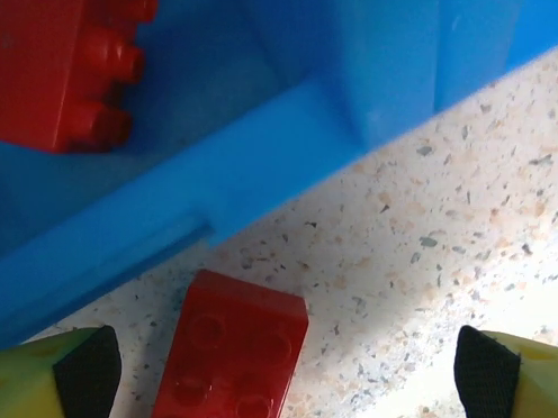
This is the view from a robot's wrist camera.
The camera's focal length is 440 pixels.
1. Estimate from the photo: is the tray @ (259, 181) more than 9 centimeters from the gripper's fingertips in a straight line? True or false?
False
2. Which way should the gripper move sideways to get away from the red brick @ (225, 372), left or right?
Right
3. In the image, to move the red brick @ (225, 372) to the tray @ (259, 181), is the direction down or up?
Up
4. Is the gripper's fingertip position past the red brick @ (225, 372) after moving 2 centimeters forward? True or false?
True
